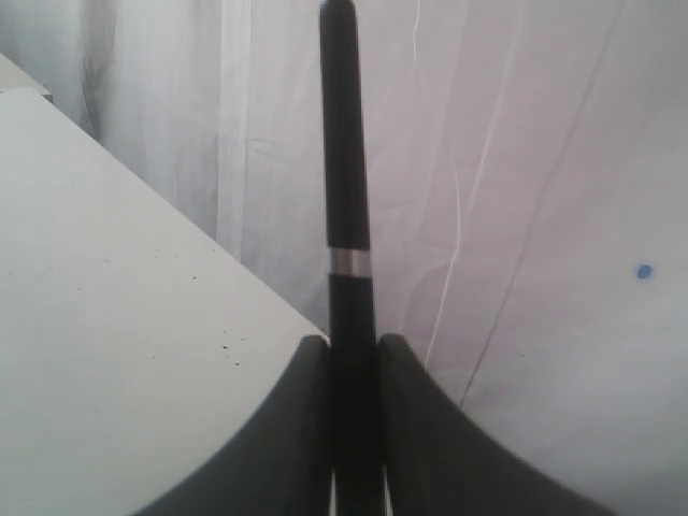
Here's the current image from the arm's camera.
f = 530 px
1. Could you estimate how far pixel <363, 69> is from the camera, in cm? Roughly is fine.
49
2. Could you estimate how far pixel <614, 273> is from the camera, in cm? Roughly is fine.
36
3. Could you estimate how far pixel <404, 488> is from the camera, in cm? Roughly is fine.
8
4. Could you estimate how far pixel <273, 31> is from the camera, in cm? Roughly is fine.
58
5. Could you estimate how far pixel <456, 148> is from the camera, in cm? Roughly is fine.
44
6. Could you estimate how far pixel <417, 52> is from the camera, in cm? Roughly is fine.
44
